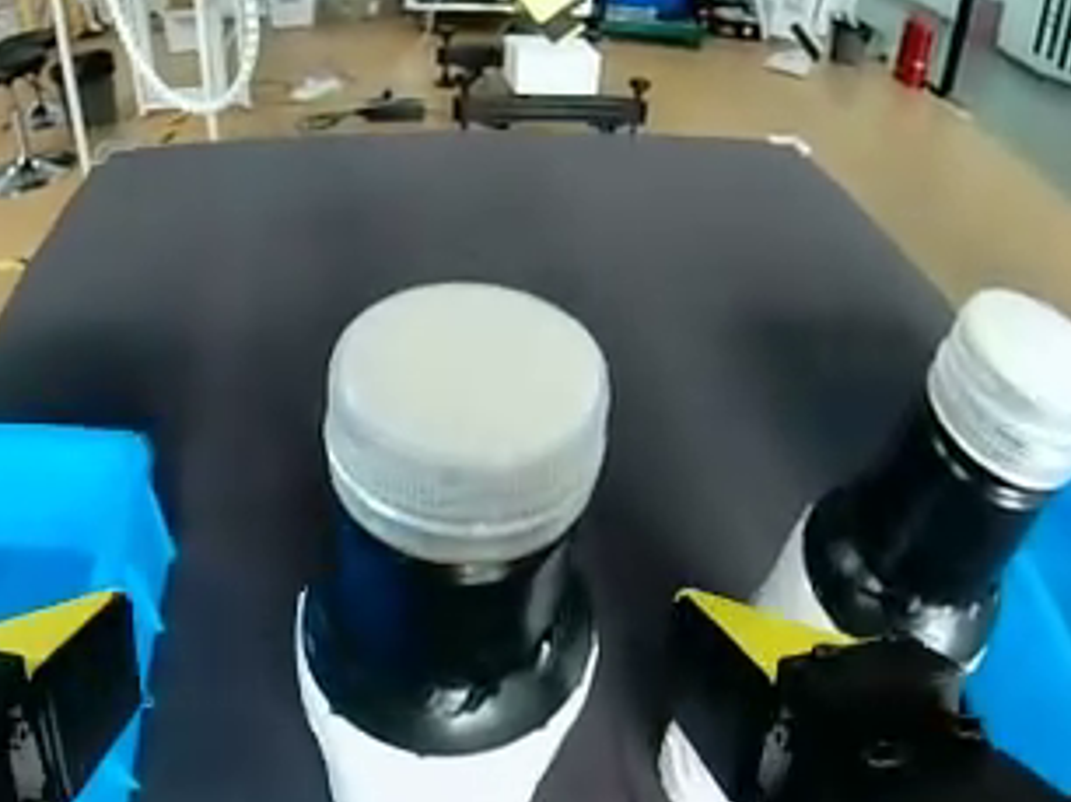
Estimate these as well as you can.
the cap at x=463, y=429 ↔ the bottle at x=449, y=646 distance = 4.1 centimetres.
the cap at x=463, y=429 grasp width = 3.6 centimetres.
